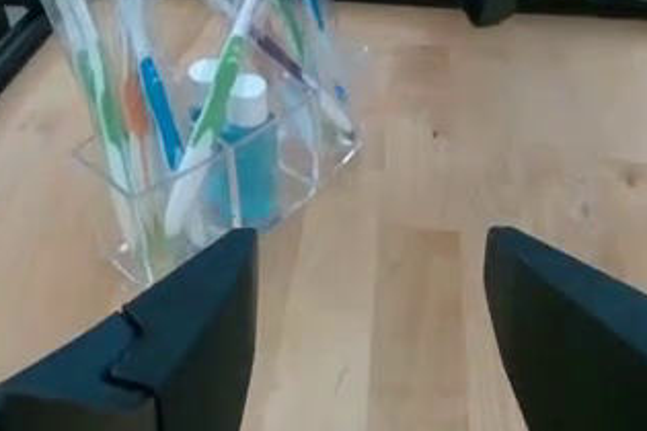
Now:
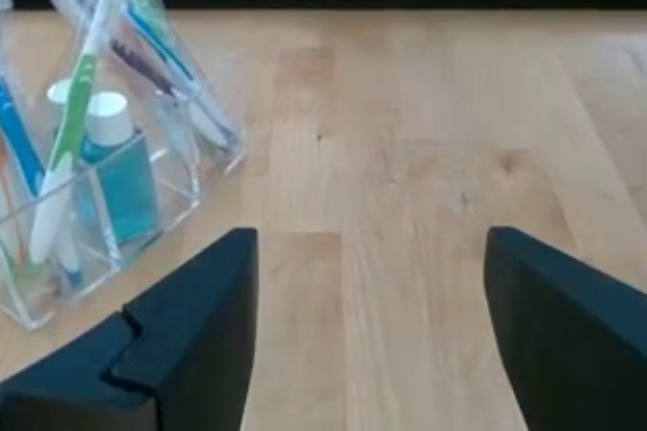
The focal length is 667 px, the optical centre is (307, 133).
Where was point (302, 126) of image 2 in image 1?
[418, 122]
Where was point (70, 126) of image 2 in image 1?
[214, 104]
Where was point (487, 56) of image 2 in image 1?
[607, 65]
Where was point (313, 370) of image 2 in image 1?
[434, 367]
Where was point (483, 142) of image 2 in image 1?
[605, 153]
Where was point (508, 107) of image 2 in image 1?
[630, 119]
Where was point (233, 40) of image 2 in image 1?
[345, 32]
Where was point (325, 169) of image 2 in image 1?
[442, 167]
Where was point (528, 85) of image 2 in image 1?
out of view
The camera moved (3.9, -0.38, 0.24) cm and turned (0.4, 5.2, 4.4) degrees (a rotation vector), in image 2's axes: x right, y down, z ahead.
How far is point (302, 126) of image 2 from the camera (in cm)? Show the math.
In image 1: (418, 122)
Lens distortion: small
Without the rotation = (418, 122) rotated by (-0.4, -5.2, -4.4) degrees = (356, 121)
Parallax in x = 356 − 302 = 54 px
Pixels from centre = 356 − 307 = 49 px
Depth = (focal length × move right − pixels from centre × move ahead) ÷ parallax = (667 × 3.9 − 49 × 0.24) ÷ 54 = (2601.3 − 11.76) ÷ 54 = 2589.54 ÷ 54 = 48.0 cm
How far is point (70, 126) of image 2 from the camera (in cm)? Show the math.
In image 1: (214, 104)
Lens distortion: small
Without the rotation = (214, 104) rotated by (-0.4, -5.2, -4.4) degrees = (150, 118)
Parallax in x = 150 − 70 = 80 px
Pixels from centre = 150 − 307 = -157 px
Depth = (focal length × move right − pixels from centre × move ahead) ÷ parallax = (667 × 3.9 − (-157) × 0.24) ÷ 80 = (2601.3 − (-37.68)) ÷ 80 = 2638.98 ÷ 80 = 33.0 cm
